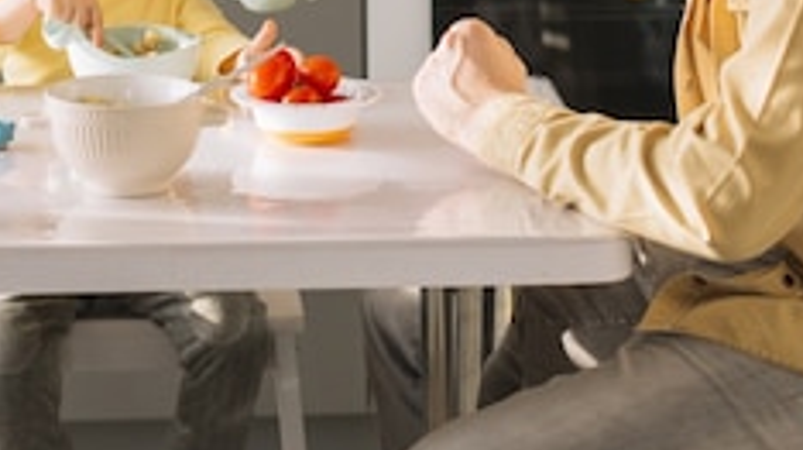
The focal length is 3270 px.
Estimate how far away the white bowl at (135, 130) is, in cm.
263.7
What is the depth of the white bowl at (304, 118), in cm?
284.2
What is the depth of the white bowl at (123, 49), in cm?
289.6
